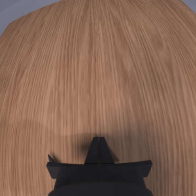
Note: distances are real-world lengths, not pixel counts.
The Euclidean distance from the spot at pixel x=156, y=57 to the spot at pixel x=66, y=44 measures 6.4 in.
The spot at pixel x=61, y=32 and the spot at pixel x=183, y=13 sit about 11.7 in from each other.
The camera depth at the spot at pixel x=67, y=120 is 6.3 in.
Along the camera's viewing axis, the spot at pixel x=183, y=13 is 8.5 in out.
